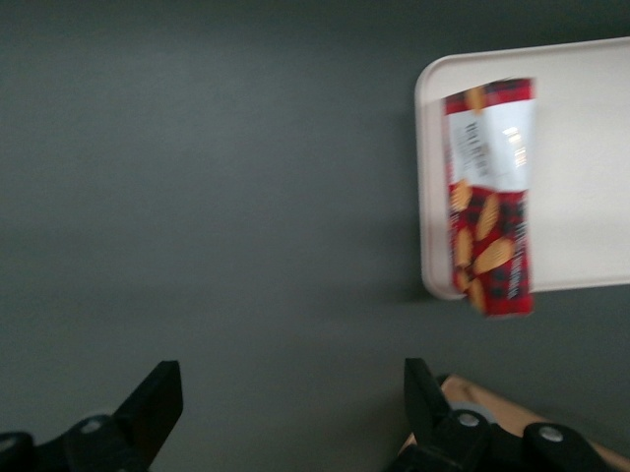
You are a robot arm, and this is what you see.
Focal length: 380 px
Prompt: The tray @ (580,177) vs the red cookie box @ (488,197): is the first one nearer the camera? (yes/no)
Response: no

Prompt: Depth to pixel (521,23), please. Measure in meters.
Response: 0.387 metres from the camera.

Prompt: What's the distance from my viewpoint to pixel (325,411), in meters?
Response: The depth is 0.495 metres.

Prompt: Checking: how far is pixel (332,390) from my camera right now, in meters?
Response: I'd estimate 0.488 metres.

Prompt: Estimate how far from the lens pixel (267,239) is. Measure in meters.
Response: 0.444 metres, roughly.

